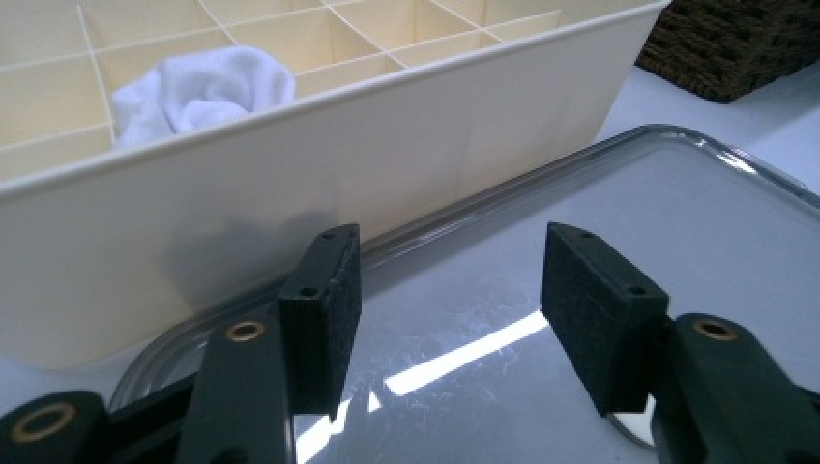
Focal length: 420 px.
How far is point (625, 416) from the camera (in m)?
0.13
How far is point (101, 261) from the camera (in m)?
0.11
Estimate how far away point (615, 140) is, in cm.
23.1
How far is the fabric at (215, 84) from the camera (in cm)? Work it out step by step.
True span: about 5.8 cm
Endpoints: (115, 112), (283, 66)
Span in pixels = sqrt((283 - 115)^2 + (112 - 66)^2) = 174 px
Distance from the camera = focal length * true span / span in pixels = 420 * 5.8 / 174 = 14.0 cm
